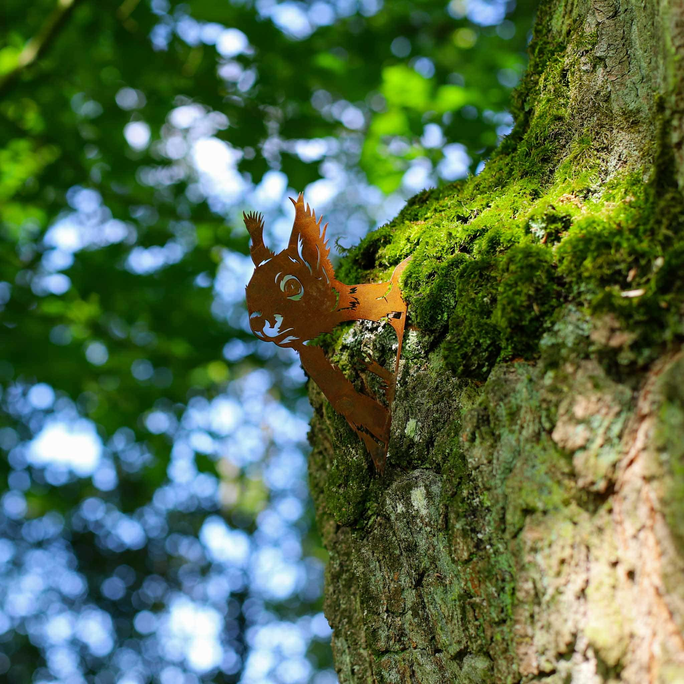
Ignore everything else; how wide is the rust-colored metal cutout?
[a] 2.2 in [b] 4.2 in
[b] 4.2 in
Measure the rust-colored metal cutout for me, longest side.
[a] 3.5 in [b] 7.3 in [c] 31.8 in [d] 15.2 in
[b] 7.3 in
